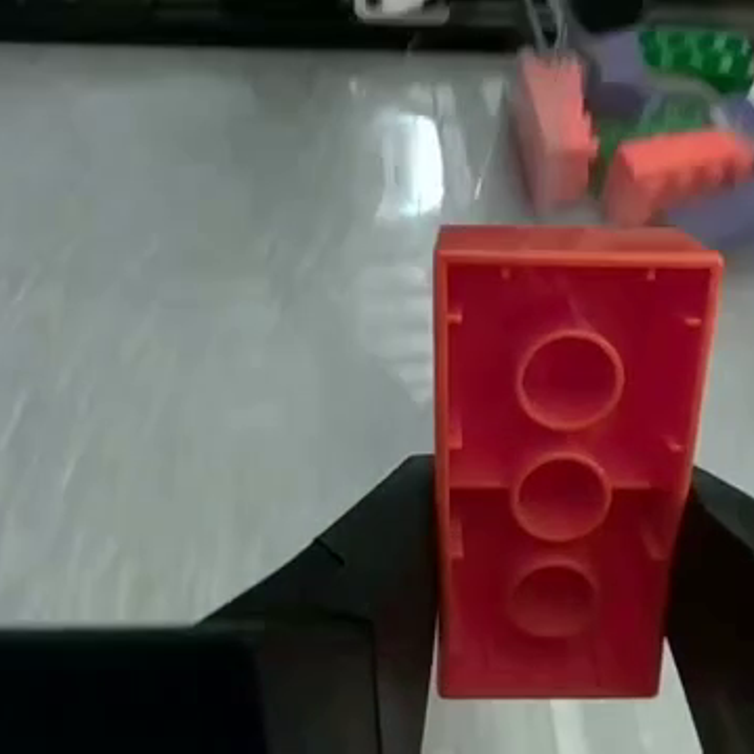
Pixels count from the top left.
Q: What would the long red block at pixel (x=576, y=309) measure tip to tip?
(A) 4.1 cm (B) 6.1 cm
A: B
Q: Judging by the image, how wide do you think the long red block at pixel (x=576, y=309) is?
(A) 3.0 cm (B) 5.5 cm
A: A
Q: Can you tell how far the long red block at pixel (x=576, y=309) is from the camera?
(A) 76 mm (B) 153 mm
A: A
